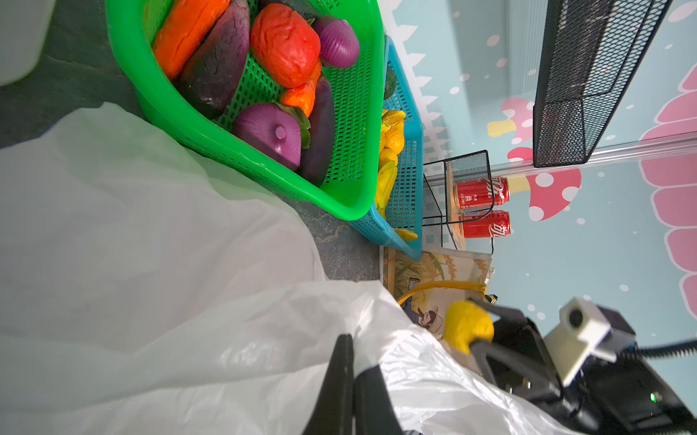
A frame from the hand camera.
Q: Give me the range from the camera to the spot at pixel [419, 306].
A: 49.5 centimeters
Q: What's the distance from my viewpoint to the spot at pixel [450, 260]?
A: 51.4 centimeters
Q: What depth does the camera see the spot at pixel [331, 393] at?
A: 6.5 centimeters
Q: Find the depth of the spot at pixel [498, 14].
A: 42.5 centimeters
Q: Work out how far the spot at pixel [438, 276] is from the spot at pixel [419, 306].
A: 7.0 centimeters
